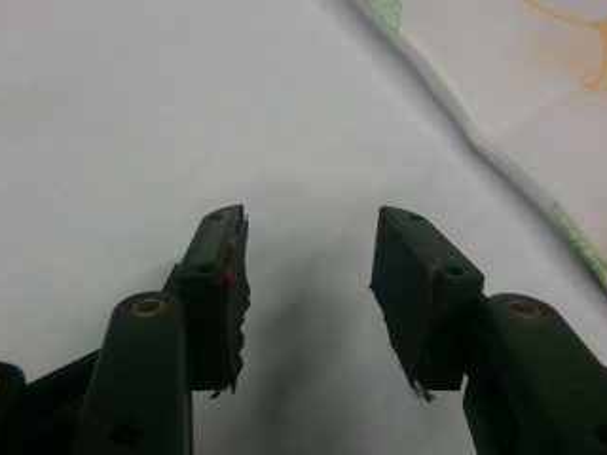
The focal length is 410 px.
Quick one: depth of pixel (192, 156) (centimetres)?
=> Approx. 15.4 cm
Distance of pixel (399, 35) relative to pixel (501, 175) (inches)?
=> Approx. 2.9 in
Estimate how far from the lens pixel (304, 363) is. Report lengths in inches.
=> Approx. 4.9 in
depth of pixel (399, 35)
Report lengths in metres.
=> Approx. 0.176 m
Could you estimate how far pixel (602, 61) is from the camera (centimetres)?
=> Approx. 17.3 cm
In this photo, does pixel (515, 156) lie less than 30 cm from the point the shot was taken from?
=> Yes
